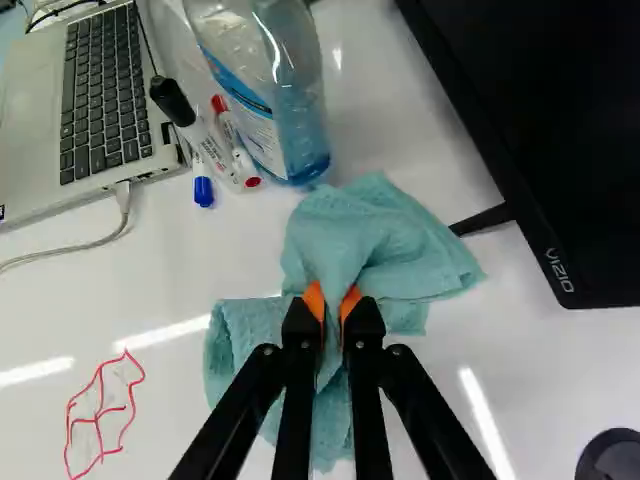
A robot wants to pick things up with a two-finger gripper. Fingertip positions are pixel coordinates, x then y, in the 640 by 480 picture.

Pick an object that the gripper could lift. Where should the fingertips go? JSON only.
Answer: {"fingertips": [[164, 125], [209, 109]]}

